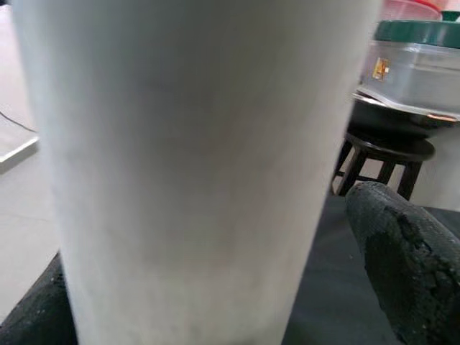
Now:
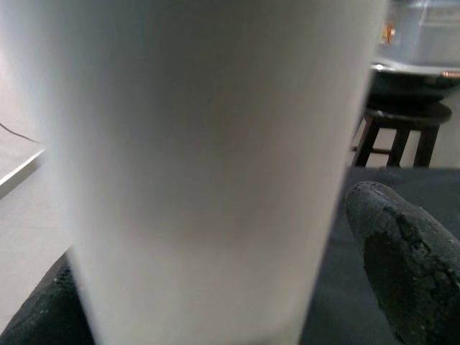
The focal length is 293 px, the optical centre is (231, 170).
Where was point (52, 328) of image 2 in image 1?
on the gripper
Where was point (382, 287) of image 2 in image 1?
on the gripper
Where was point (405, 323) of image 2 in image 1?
on the gripper
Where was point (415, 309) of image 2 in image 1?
on the gripper
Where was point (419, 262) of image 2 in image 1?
on the gripper
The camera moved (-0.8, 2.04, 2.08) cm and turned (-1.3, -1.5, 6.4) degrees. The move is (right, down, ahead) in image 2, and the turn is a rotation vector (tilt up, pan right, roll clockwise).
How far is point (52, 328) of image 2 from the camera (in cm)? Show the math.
Match in image 1: it moves with the camera, so can't triangulate
Depth by eye ≈ 6.0 cm
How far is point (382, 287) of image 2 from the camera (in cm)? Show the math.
Match in image 1: it moves with the camera, so can't triangulate
Depth by eye ≈ 7.2 cm
